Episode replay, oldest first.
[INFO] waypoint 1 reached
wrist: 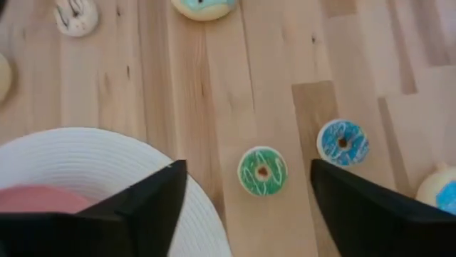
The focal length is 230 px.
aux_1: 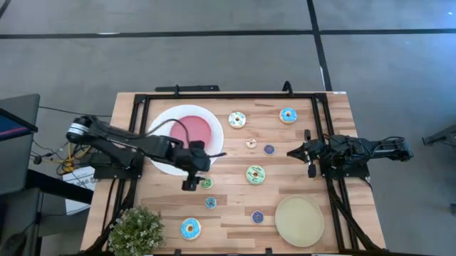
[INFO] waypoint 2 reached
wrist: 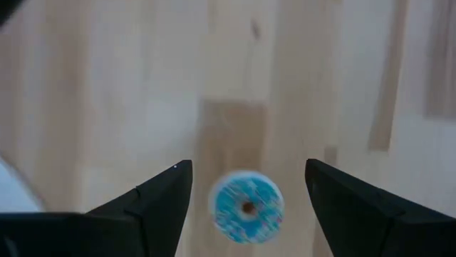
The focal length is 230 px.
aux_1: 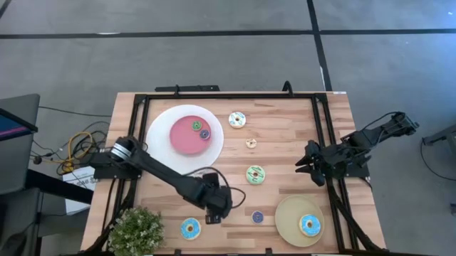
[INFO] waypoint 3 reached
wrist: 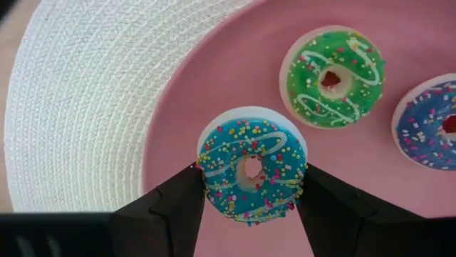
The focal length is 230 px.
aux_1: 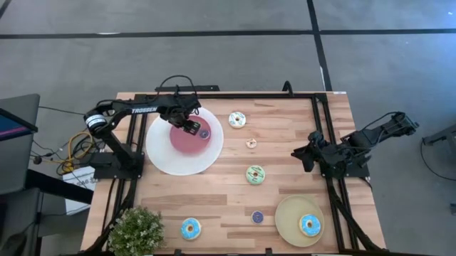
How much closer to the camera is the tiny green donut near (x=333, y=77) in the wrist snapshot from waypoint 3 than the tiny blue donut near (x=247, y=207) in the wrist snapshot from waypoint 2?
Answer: 3.6 cm
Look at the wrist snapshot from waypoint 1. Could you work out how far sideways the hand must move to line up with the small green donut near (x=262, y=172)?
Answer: right 2.2 cm
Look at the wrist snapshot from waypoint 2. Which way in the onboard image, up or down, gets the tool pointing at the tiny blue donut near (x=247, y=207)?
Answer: down
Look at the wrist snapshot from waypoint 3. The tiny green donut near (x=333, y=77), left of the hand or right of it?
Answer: right
